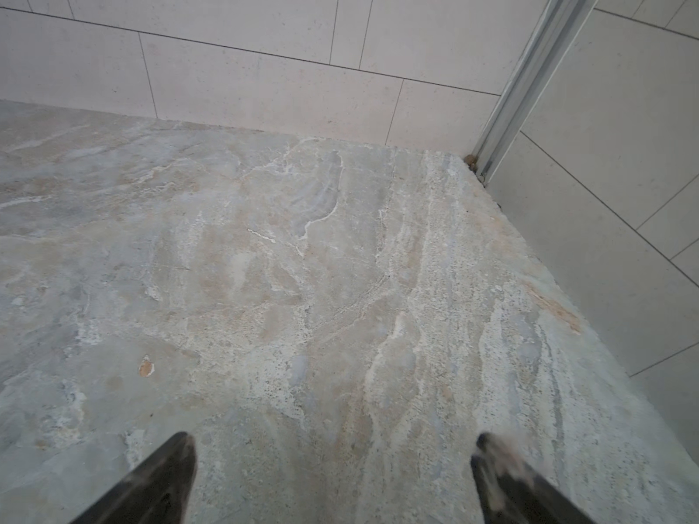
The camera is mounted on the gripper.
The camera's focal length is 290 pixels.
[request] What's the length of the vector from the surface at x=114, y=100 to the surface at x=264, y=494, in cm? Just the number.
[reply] 43.7
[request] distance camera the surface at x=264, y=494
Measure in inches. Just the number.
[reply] 5.2
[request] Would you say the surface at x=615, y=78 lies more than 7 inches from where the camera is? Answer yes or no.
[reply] Yes.
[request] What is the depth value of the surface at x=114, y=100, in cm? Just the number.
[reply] 35.1
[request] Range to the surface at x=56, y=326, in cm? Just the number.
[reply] 16.0
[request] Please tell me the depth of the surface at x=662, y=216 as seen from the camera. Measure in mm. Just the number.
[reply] 284
